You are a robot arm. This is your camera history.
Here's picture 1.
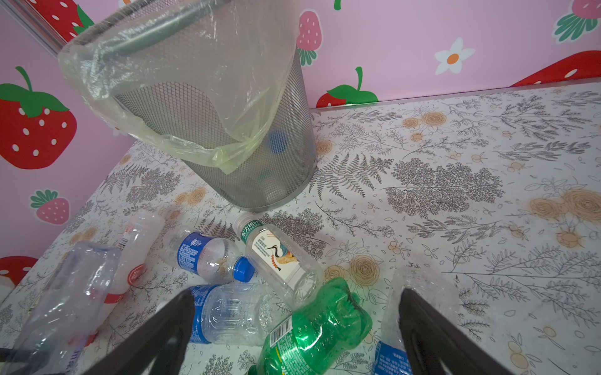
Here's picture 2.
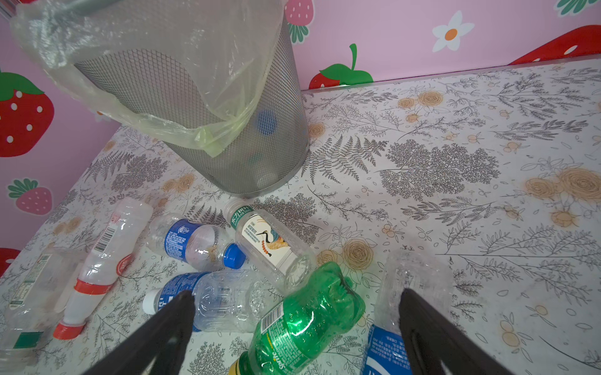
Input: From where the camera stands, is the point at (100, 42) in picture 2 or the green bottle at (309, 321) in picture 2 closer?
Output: The point at (100, 42) in picture 2 is closest.
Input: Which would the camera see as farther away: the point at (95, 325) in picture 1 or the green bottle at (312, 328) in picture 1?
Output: The point at (95, 325) in picture 1, I'd say.
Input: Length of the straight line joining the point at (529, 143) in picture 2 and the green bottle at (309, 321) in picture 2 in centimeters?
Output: It's about 37.5 cm.
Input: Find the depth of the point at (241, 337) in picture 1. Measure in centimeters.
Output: Close to 23.7 cm.
